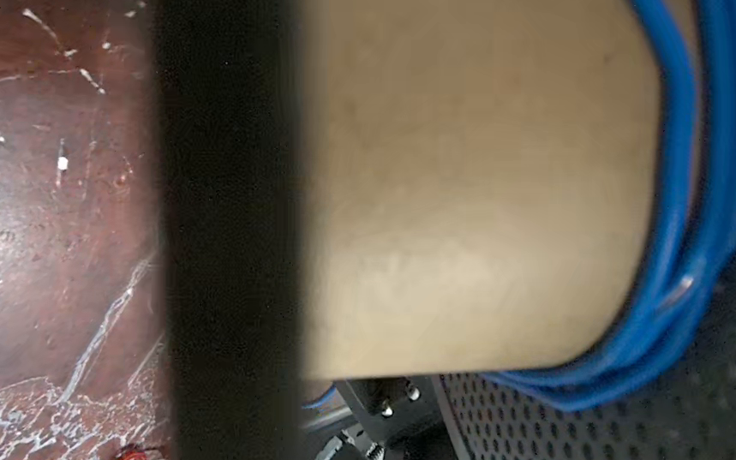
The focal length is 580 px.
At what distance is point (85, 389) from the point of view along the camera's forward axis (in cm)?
26.2

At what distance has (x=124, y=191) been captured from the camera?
0.23 meters

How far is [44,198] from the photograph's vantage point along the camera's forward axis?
0.20 m

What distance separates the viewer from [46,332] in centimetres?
22.7

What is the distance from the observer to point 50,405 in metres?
0.25

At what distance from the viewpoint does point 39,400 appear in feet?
0.79

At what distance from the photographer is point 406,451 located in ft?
0.88

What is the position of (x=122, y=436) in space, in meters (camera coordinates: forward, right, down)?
(0.301, -0.133, 0.104)

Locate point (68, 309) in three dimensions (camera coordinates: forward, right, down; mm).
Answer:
(233, -130, 33)

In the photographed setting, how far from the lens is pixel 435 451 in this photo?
0.27 metres

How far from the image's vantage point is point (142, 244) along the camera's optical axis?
253 millimetres
